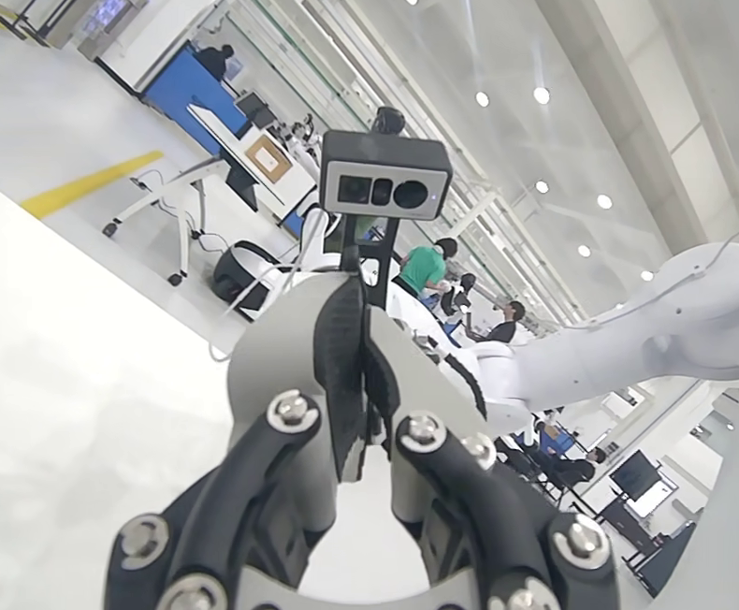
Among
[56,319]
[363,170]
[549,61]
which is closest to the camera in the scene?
[363,170]

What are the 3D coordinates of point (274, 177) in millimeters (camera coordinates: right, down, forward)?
(-516, -700, 2437)

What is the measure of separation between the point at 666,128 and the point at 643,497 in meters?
3.741

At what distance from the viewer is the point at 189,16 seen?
4.153 meters

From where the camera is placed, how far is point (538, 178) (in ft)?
19.555

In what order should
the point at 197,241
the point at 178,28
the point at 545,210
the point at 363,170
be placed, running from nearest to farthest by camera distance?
the point at 363,170 < the point at 197,241 < the point at 178,28 < the point at 545,210

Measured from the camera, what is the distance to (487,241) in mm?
6224

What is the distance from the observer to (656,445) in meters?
4.943

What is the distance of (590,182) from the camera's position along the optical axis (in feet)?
18.152

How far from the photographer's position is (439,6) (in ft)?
16.343

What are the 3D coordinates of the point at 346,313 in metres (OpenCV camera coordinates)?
(-0.006, 0.002, 0.120)

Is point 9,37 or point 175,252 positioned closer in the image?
point 175,252

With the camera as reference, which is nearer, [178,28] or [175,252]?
[175,252]

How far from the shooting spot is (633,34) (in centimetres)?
368.4

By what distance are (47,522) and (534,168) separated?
252.18 inches

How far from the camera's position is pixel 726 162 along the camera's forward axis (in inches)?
166.05

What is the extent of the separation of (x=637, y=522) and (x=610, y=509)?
11.23 inches

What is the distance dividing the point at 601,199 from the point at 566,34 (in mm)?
2079

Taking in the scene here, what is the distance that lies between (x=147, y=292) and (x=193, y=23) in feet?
11.714

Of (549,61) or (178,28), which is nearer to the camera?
(178,28)

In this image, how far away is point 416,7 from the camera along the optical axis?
5.087 m

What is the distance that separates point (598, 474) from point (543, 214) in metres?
3.361

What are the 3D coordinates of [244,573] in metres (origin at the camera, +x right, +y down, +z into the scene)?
(-0.019, 0.041, 0.066)
